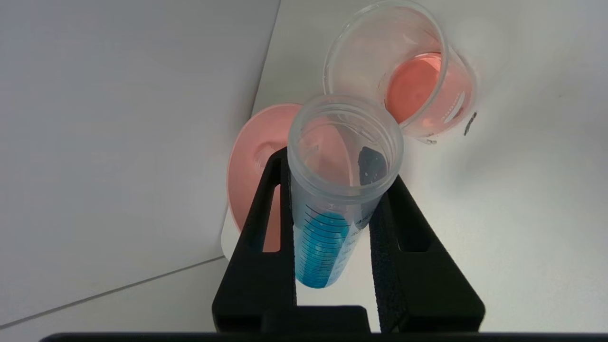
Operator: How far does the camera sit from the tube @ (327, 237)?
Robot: approx. 108 mm
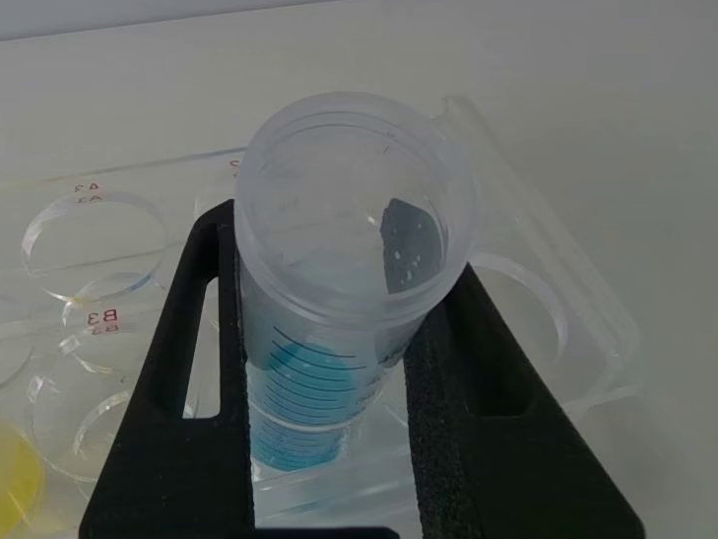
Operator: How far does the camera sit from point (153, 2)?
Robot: approx. 301 mm
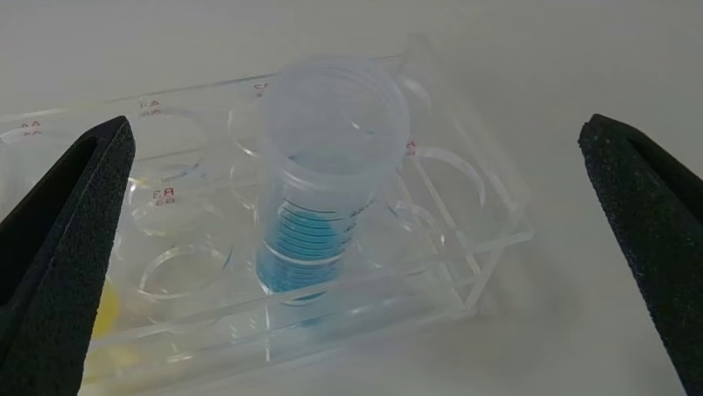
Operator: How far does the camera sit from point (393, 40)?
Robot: approx. 326 mm
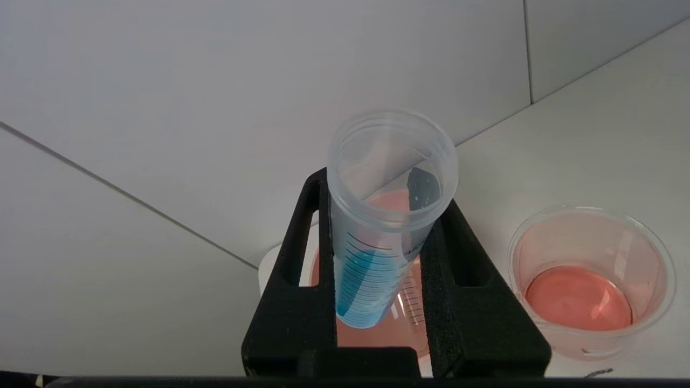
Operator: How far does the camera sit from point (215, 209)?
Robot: approx. 381 mm
